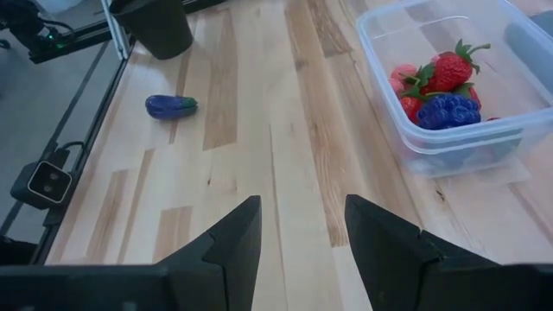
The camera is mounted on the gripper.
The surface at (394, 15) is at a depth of 11.1in.
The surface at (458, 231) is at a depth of 8.8in.
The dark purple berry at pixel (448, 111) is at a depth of 9.3in.
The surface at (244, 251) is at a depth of 2.9in.
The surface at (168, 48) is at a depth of 19.5in.
